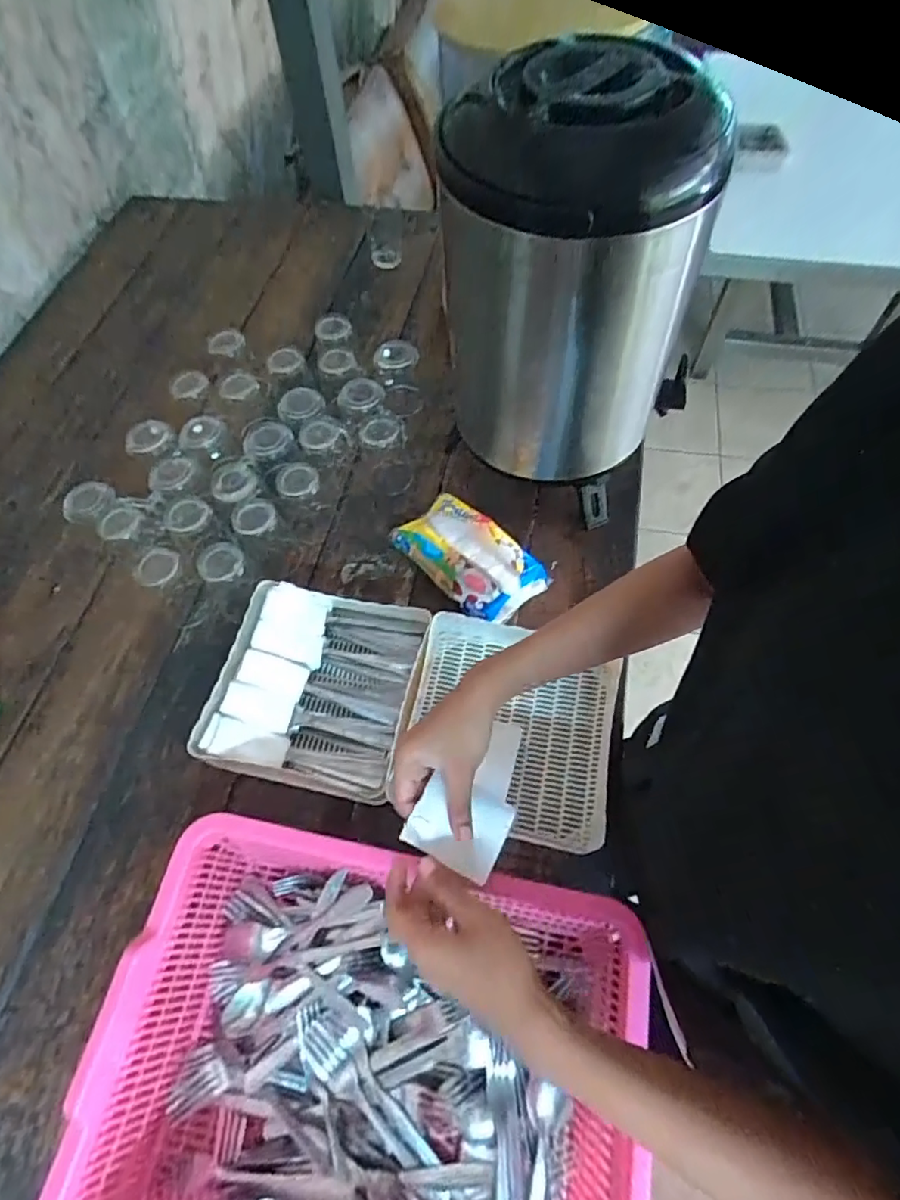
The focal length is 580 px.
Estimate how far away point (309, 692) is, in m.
0.622
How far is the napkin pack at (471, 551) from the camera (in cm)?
73.0
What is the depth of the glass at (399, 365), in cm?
86.9
